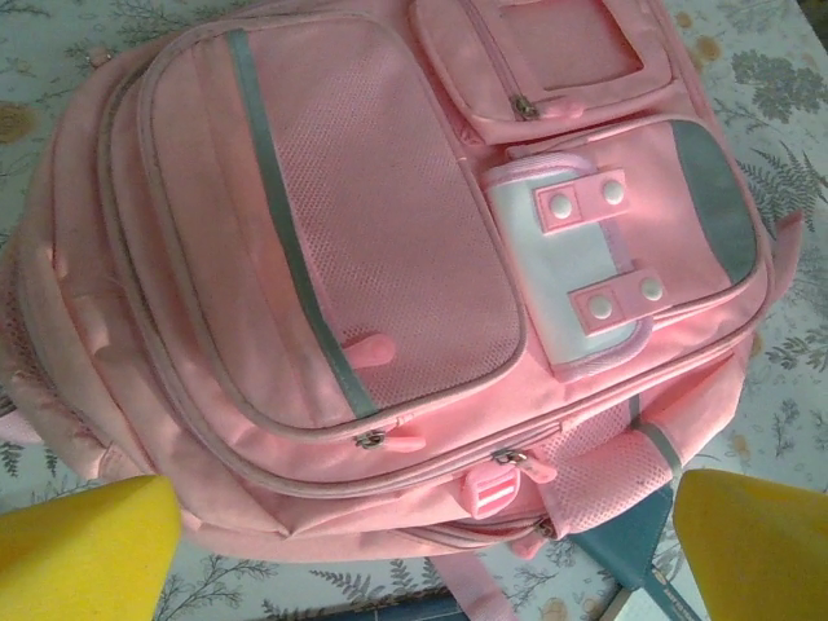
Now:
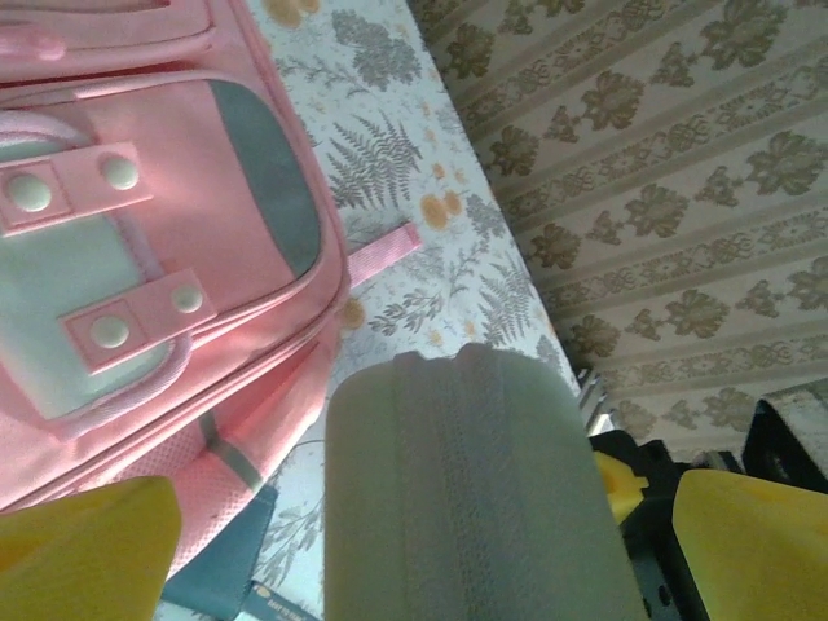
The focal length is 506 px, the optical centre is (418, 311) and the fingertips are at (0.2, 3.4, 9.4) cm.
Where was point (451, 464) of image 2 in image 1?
out of view
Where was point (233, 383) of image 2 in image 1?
[669, 370]
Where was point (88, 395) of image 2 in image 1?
[584, 351]
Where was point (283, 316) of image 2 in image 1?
[713, 320]
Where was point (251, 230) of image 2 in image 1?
[694, 242]
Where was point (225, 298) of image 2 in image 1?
[676, 294]
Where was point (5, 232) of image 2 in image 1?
[546, 232]
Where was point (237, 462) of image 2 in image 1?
[661, 442]
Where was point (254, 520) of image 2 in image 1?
[657, 509]
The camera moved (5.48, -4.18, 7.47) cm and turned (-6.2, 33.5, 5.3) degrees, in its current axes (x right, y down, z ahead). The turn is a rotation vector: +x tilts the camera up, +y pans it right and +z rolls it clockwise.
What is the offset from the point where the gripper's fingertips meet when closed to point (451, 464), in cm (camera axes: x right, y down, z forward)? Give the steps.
Match in image 1: out of view, so can't triangulate
Depth: about 9.8 cm
Right of the camera = (x - centre x) * depth / focal length = (451 - 418) * 9.8 / 506 = 0.6 cm
Down from the camera = (y - centre y) * depth / focal length = (464 - 311) * 9.8 / 506 = 3.0 cm
Offset = (right, down, depth) - fingertips = (0.6, 3.0, 9.8) - (0.2, 3.4, 9.4) = (0.4, -0.4, 0.4) cm
Is that point where the fingertips would close? maybe
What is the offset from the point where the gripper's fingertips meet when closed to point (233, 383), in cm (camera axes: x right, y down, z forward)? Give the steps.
Match in image 1: (669, 370)
Lens distortion: small
Corrected for the turn = (669, 370) rotated by (6.2, -33.5, -5.3) degrees = (356, 303)
Parallax in x = 356 - 233 = 123 px
Pixels from centre = 356 - 418 = -62 px
Depth = (focal length * move right - pixels from centre * move ahead) / parallax = (506 * 5.48 - (-62) * 7.47) / 123 = (2772.88 - (-463.14)) / 123 = 3236.02 / 123 = 26.3 cm
Right of the camera = (x - centre x) * depth / focal length = (233 - 418) * 26.3 / 506 = -9.6 cm
Down from the camera = (y - centre y) * depth / focal length = (383 - 311) * 26.3 / 506 = 3.7 cm
Offset = (right, down, depth) - fingertips = (-9.6, 3.7, 26.3) - (0.2, 3.4, 9.4) = (-9.8, 0.3, 16.9) cm
Is that point where the fingertips would close? no
